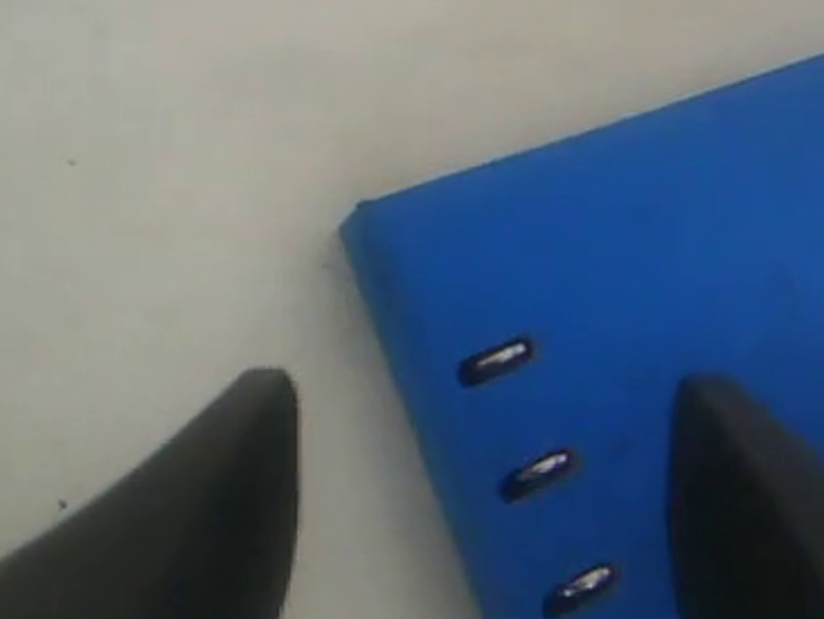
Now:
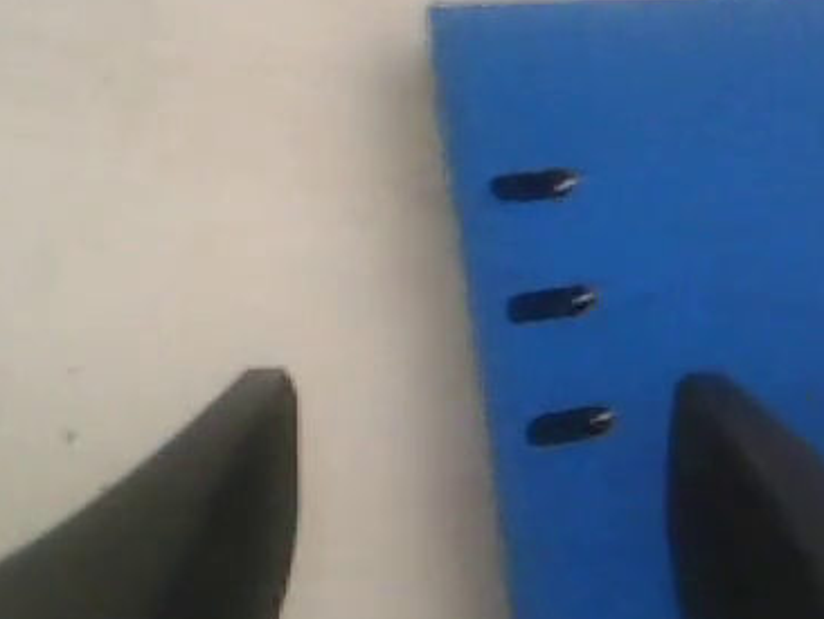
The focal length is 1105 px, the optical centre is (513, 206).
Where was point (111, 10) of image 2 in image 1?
[60, 112]
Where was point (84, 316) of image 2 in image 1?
[56, 397]
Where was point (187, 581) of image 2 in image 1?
on the gripper
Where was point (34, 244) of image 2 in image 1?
[5, 335]
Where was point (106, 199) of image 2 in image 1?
[69, 286]
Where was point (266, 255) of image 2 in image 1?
[224, 323]
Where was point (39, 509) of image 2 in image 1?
hidden
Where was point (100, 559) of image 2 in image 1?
on the gripper
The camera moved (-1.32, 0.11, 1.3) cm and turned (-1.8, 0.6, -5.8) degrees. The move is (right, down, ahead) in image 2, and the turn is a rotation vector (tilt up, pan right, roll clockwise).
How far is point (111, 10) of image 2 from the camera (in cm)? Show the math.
Match in image 1: (60, 112)
Lens distortion: small
Without the rotation = (60, 112) rotated by (1.8, -0.6, 5.8) degrees = (58, 30)
Shift in x = 58 - 111 = -53 px
Pixels from centre = 58 - 513 = -455 px
Depth = (focal length × move right - pixels from centre × move ahead) / shift = (1105 × (-1.32) - (-455) × 1.3) / (-53) = (-1458.6 - (-591.5)) / (-53) = -867.1 / (-53) = 16.4 cm
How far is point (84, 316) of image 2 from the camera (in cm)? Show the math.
Match in image 1: (56, 397)
Lens distortion: small
Without the rotation = (56, 397) rotated by (1.8, -0.6, 5.8) degrees = (29, 315)
Shift in x = 29 - 84 = -55 px
Pixels from centre = 29 - 513 = -484 px
Depth = (focal length × move right - pixels from centre × move ahead) / shift = (1105 × (-1.32) - (-484) × 1.3) / (-55) = (-1458.6 - (-629.2)) / (-55) = -829.4 / (-55) = 15.1 cm
